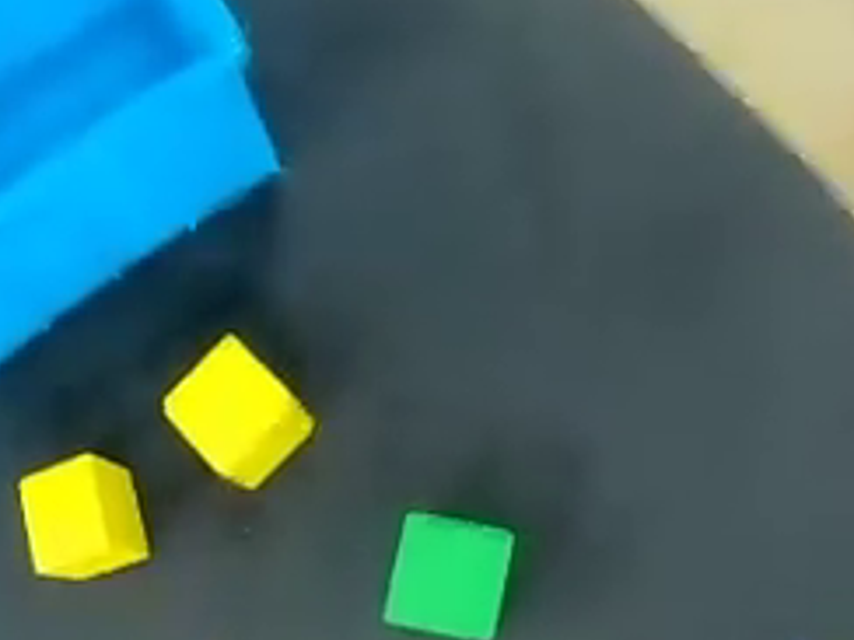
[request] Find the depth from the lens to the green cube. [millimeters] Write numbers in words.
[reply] one hundred ninety millimetres
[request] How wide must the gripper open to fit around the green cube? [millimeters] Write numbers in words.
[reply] thirty millimetres
